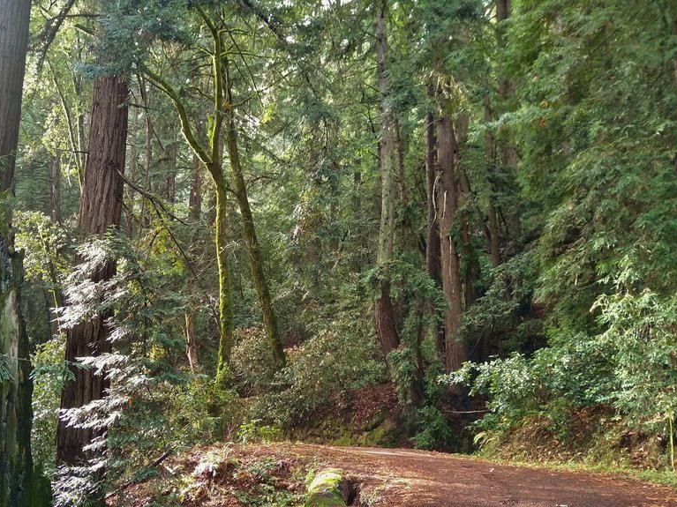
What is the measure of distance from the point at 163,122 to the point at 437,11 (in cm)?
840

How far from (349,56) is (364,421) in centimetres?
970

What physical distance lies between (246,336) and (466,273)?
7.04 meters

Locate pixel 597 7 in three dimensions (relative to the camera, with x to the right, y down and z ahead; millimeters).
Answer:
(4306, -4101, 8573)

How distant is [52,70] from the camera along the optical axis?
42.4ft

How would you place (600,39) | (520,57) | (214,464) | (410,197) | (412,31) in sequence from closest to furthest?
(214,464) < (600,39) < (520,57) < (412,31) < (410,197)

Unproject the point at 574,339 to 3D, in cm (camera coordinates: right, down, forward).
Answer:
(428, 157, 935)

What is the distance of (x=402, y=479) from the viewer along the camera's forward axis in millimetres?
6040

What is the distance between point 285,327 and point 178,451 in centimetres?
1380

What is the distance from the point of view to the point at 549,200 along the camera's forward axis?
1179 cm

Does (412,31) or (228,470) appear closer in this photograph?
(228,470)

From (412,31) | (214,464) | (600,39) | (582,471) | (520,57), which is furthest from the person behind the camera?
(412,31)

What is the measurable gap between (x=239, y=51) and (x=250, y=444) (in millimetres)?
7796

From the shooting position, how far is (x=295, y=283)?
42.2ft

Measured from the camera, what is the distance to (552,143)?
35.3ft

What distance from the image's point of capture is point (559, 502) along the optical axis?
5.06 meters

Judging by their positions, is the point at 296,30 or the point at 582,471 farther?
the point at 296,30

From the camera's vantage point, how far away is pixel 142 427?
474 cm

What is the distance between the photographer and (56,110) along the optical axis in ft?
45.9

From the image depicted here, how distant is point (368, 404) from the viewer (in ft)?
46.4

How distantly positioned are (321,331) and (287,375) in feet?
4.92

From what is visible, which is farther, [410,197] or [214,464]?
[410,197]

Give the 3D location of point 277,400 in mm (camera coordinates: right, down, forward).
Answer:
(-1625, 3930, 13623)
